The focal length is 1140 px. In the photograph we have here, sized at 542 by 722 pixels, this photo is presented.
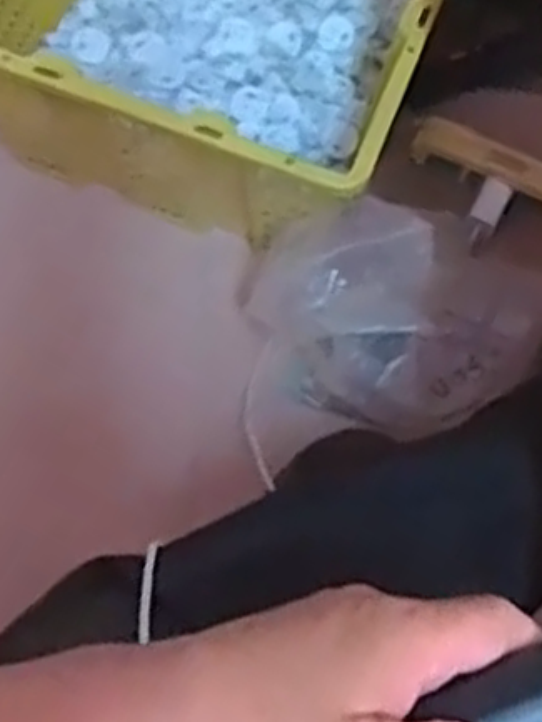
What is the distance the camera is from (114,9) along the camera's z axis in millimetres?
983

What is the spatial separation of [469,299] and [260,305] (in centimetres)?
16.9

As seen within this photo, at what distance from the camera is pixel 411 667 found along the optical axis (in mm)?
361

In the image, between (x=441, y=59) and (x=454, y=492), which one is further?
(x=441, y=59)

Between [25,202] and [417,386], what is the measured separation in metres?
0.458

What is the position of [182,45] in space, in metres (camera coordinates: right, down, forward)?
(-0.077, -0.274, 0.976)

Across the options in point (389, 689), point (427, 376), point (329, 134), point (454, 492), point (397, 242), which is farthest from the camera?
point (329, 134)

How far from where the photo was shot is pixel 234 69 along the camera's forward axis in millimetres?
957

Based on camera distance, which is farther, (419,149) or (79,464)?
(79,464)

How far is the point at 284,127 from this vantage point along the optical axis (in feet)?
3.132

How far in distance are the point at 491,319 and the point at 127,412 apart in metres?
0.416

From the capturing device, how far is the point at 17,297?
1146mm

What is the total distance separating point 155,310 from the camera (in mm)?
1134

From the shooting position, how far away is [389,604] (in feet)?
1.231

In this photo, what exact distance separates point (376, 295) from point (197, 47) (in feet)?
1.054

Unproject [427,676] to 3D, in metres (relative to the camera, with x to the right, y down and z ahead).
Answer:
(0.050, 0.099, 0.367)

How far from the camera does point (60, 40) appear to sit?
3.181 feet

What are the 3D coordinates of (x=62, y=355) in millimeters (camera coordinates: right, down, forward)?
(-208, -7, 1162)

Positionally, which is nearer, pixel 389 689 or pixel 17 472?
pixel 389 689

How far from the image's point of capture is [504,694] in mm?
381

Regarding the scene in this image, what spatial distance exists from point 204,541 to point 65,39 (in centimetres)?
56.2

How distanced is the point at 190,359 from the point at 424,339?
340 mm

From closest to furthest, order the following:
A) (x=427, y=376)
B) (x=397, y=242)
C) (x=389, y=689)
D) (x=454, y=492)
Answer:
(x=389, y=689) → (x=454, y=492) → (x=397, y=242) → (x=427, y=376)
